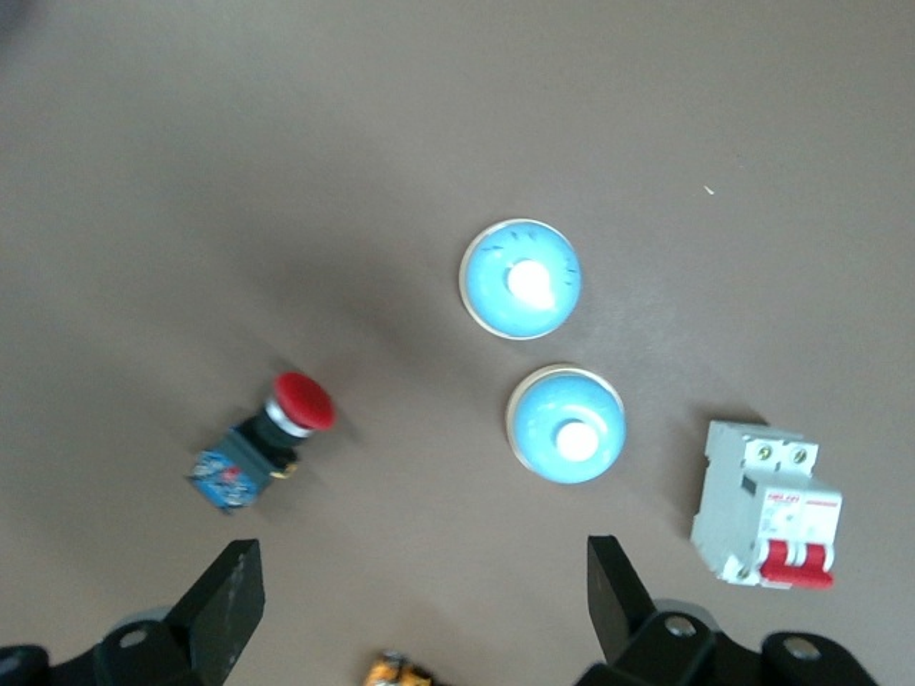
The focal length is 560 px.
Moving straight along its axis, the tool tip reaches the level of the white breaker after 8.4cm.
The off-center distance of the white breaker from the gripper centerline is 15.2cm right.
